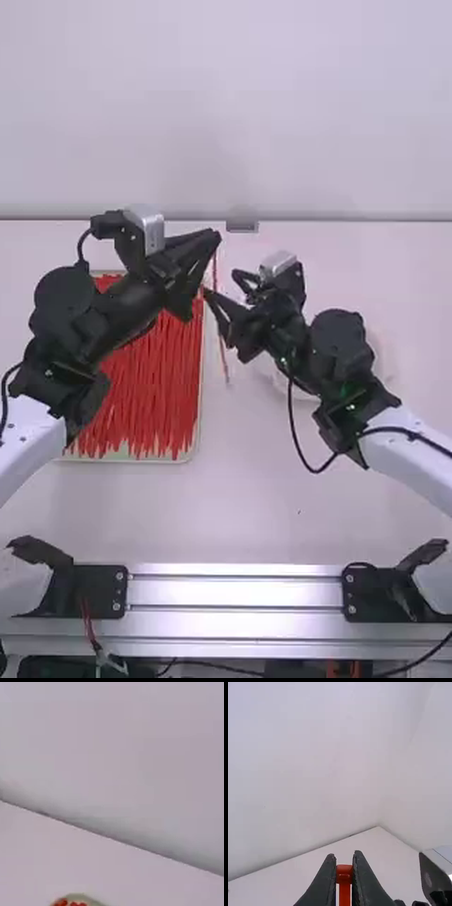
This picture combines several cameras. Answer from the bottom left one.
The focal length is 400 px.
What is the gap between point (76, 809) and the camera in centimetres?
72.1

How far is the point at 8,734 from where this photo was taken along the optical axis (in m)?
0.754

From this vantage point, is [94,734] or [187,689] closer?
[187,689]

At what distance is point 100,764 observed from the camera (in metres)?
0.629

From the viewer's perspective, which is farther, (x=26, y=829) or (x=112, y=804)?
(x=26, y=829)

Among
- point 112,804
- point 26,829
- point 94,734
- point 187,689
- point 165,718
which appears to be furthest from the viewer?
point 26,829

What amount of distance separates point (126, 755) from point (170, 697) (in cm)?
12.0

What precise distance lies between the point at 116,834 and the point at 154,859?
0.342 ft

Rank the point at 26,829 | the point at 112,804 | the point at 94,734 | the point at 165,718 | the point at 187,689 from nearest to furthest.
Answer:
the point at 187,689 < the point at 165,718 < the point at 94,734 < the point at 112,804 < the point at 26,829

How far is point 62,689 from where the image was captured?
0.605 m

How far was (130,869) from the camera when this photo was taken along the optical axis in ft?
1.909

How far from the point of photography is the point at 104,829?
2.276ft

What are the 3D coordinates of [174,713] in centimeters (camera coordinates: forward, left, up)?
(50.0, -7.6, 9.9)

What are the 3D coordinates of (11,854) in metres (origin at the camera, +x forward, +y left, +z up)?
(0.663, 0.170, -0.102)

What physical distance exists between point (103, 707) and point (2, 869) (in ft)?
0.981

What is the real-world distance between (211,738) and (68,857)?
287mm

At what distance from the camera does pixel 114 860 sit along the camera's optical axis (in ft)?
1.984

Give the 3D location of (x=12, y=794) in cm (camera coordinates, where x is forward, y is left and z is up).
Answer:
(85.0, 21.6, -0.1)

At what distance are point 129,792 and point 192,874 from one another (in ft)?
0.495

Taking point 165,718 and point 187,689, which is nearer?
point 187,689

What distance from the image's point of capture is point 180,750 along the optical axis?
1.708 ft

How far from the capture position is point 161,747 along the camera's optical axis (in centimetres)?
53.7

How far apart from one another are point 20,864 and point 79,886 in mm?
120
